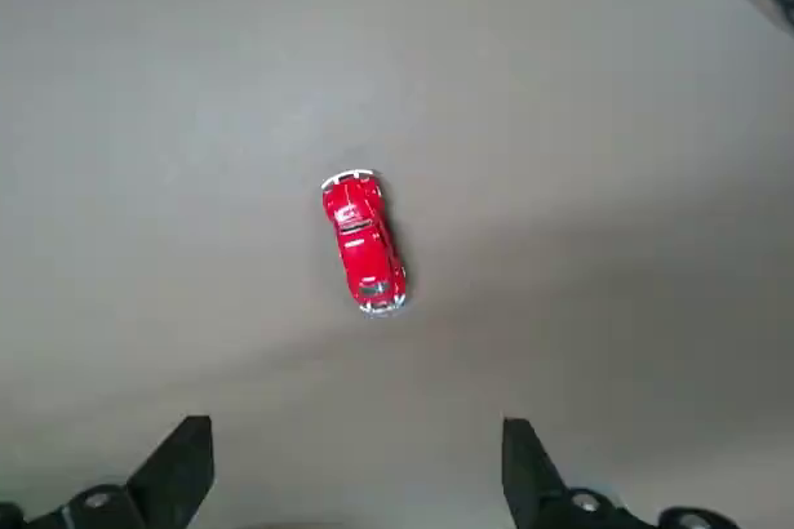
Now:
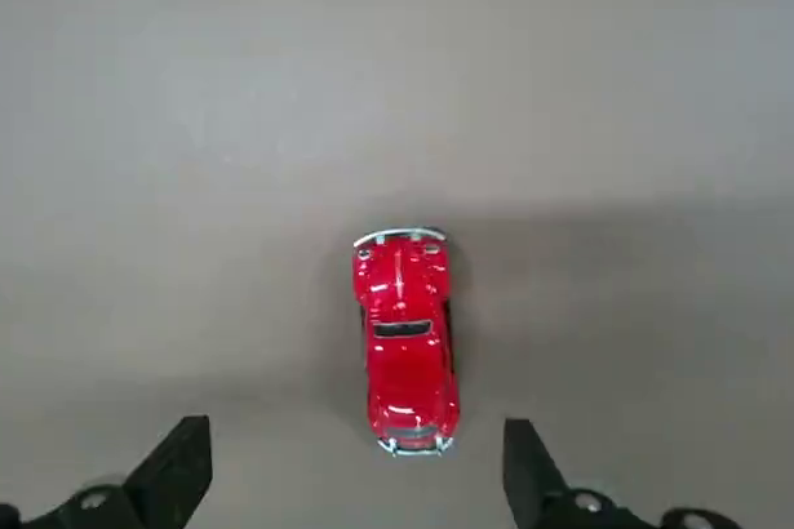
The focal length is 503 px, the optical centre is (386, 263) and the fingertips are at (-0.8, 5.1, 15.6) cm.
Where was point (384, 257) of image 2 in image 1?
[339, 189]
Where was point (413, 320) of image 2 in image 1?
[361, 221]
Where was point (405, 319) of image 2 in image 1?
[356, 222]
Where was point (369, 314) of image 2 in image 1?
[338, 227]
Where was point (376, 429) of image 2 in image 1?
[357, 298]
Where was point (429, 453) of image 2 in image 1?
[391, 308]
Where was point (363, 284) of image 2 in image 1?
[330, 208]
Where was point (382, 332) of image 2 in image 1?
[346, 233]
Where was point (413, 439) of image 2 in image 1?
[379, 295]
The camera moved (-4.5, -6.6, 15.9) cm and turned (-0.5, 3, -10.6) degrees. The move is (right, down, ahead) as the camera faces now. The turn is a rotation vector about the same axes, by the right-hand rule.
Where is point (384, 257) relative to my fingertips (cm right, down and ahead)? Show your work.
Same point in image 1: (339, 189)
Lens distortion: small
Corrected for the turn = (339, 189) rotated by (0.5, -3, 10.6) degrees = (327, 174)
Disparity in y = 174 - 257 = -83 px
Pixels from centre = 174 - 263 = -89 px
Depth = (focal length * move down - pixels from centre * move ahead) / disparity = (503 * (-6.6) - (-89) * 15.9) / (-83) = (-3319.8 - (-1415.1)) / (-83) = -1904.7 / (-83) = 22.9 cm
Right of the camera = (x - centre x) * depth / focal length = (384 - 386) * 22.9 / 503 = -0.1 cm
Down from the camera = (y - centre y) * depth / focal length = (257 - 263) * 22.9 / 503 = -0.3 cm
From the fingertips = (right, down, depth) - fingertips = (-0.1, -0.3, 22.9) - (-0.8, 5.1, 15.6) = (0.7, -5.4, 7.3) cm
Between the fingers? no
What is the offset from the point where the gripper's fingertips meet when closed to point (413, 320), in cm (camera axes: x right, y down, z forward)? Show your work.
Same point in image 1: (361, 221)
Lens distortion: small
Corrected for the turn = (361, 221) rotated by (0.5, -3, 10.6) degrees = (343, 210)
Disparity in y = 210 - 320 = -110 px
Pixels from centre = 210 - 263 = -53 px
Depth = (focal length * move down - pixels from centre * move ahead) / disparity = (503 * (-6.6) - (-53) * 15.9) / (-110) = (-3319.8 - (-842.7)) / (-110) = -2477.1 / (-110) = 22.5 cm
Right of the camera = (x - centre x) * depth / focal length = (413 - 386) * 22.5 / 503 = 1.2 cm
Down from the camera = (y - centre y) * depth / focal length = (320 - 263) * 22.5 / 503 = 2.5 cm
From the fingertips = (right, down, depth) - fingertips = (1.2, 2.5, 22.5) - (-0.8, 5.1, 15.6) = (2.0, -2.6, 6.9) cm
Between the fingers? no
